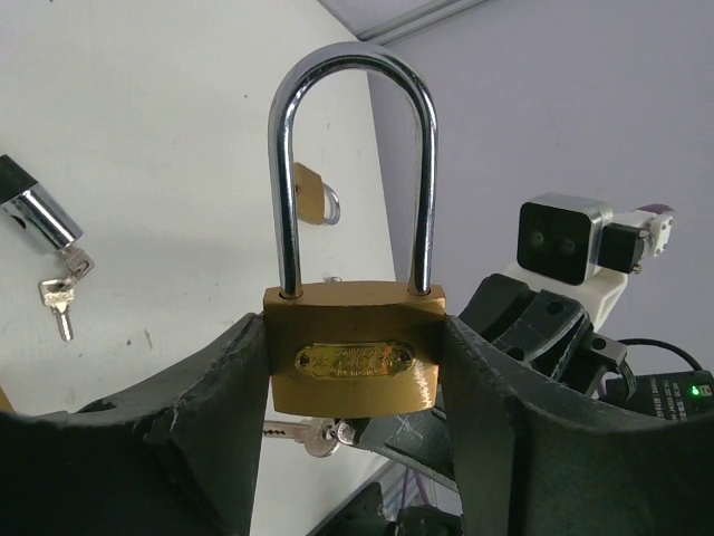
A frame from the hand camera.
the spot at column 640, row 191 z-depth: 63.2 cm
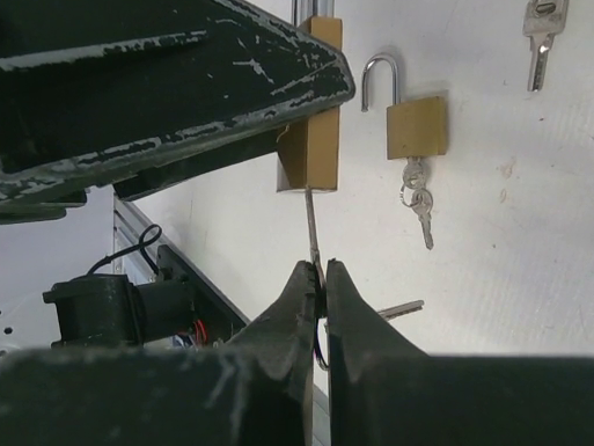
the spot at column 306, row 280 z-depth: 12.1 cm
